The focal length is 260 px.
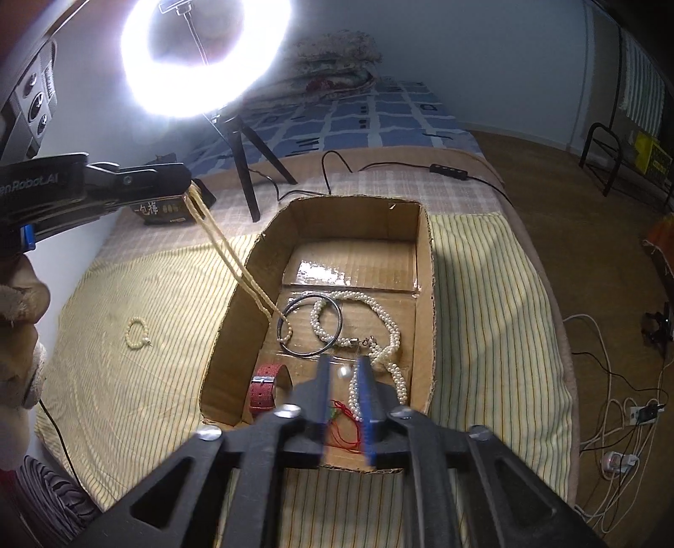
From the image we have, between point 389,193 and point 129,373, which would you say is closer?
point 129,373

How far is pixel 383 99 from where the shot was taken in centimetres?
79.2

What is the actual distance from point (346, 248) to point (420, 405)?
208 mm

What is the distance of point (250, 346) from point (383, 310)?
13.9 cm

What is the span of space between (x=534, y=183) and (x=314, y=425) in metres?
1.381

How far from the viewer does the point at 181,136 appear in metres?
0.755

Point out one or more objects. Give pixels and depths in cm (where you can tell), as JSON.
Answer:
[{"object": "long cream bead strand", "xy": [236, 261]}, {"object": "thin dark bangle", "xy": [341, 322]}, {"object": "red watch strap", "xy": [263, 386], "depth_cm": 17.8}, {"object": "tripod", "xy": [243, 164], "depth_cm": 35.8}, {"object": "white pearl rope necklace", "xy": [392, 337]}, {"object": "small cream bead bracelet", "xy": [137, 333]}]

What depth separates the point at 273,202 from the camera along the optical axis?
1.386ft

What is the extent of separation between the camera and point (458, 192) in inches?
14.39

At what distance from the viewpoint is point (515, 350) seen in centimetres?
21.5

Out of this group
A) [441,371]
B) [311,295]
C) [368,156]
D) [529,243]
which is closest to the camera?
[441,371]

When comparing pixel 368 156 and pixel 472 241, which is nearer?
pixel 472 241

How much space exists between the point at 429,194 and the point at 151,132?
3.067ft

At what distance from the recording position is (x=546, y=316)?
0.224 meters

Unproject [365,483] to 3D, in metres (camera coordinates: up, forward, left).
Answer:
(-0.161, 0.176, -0.022)

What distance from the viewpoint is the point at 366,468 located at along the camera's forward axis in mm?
141

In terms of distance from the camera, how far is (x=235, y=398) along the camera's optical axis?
218mm

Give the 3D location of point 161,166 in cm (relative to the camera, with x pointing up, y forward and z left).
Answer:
(6.6, 10.0, 9.3)
